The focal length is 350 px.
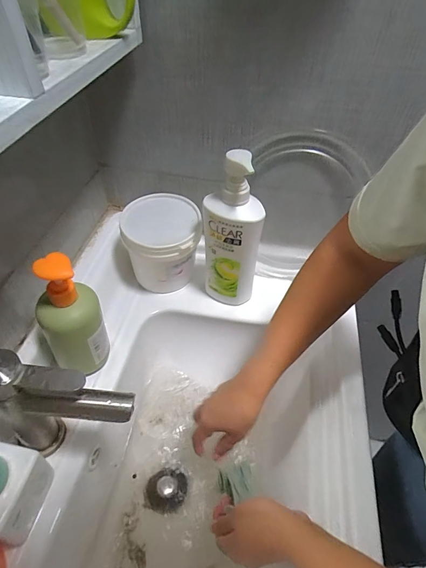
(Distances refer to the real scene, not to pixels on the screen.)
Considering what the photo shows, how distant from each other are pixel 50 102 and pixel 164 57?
252 millimetres

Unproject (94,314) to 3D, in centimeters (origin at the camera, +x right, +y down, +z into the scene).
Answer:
(-14.6, 3.8, 43.4)

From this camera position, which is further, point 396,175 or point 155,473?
point 155,473

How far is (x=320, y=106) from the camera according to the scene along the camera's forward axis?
1.582 feet

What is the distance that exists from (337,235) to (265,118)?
0.772 feet

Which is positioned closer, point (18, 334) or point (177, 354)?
point (18, 334)

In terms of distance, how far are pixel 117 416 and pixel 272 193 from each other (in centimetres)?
40.5

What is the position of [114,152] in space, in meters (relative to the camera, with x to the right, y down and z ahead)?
(-0.158, -0.211, 0.566)

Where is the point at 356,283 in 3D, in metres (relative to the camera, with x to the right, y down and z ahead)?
(0.159, -0.001, 0.391)

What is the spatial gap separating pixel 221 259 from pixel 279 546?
0.343 metres

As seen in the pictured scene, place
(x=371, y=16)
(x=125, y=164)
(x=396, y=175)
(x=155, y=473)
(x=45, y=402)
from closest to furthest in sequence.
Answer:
(x=396, y=175), (x=45, y=402), (x=371, y=16), (x=155, y=473), (x=125, y=164)

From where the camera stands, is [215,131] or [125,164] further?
[125,164]

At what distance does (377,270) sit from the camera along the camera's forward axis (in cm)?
38.5

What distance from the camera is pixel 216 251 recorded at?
51.6 centimetres

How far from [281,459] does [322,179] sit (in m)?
0.423

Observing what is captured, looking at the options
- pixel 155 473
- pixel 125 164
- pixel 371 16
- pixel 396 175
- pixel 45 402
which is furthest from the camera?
pixel 125 164

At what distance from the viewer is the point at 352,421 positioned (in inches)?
17.41

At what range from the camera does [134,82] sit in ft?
1.543

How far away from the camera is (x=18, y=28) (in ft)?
0.808

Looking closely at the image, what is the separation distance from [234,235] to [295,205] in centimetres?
16.1

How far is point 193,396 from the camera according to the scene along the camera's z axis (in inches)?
23.75

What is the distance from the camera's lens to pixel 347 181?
55.0cm

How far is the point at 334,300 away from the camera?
39.8cm
